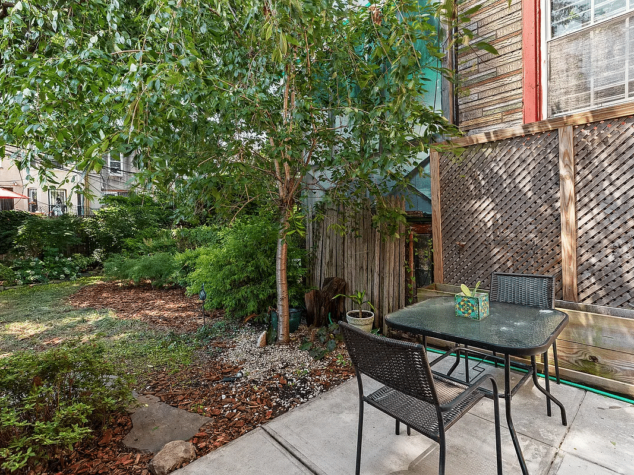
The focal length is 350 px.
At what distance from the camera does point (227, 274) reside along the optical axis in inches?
171

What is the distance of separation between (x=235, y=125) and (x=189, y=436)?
7.65ft

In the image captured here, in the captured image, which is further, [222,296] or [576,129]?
[222,296]

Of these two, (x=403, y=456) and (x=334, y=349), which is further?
(x=334, y=349)

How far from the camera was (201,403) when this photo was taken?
9.03 ft

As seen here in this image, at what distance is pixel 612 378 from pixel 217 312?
4.70 metres

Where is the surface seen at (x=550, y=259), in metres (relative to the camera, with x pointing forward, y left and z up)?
(3.17, -2.12, -0.20)

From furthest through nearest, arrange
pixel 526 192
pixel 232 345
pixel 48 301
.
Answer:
pixel 48 301
pixel 232 345
pixel 526 192

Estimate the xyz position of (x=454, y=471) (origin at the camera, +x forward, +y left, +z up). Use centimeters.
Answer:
(189, -74, -126)

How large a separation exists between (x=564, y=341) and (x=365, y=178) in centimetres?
224

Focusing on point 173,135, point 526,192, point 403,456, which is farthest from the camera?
point 526,192

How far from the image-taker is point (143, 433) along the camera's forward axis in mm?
2369

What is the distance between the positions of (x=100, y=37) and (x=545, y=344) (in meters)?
3.49

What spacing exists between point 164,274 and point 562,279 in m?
6.68

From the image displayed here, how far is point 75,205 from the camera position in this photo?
16328mm

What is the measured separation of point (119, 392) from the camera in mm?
2429

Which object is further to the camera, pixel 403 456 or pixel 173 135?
pixel 173 135

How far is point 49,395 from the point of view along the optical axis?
7.17 feet

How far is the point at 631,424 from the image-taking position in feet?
7.42

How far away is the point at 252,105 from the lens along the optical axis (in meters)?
2.82

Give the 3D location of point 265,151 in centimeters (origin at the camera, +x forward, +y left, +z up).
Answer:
(332, 48, 80)

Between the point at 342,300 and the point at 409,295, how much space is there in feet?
2.82

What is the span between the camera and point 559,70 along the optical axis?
12.0 feet
